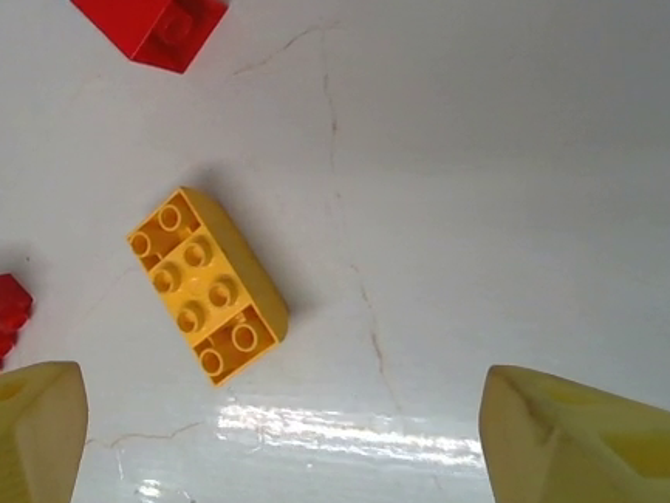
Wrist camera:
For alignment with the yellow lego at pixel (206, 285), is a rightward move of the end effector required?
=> nope
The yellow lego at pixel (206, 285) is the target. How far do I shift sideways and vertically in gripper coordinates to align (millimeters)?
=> 26 to the left; 54 down
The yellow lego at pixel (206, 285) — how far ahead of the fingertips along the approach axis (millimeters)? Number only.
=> 100
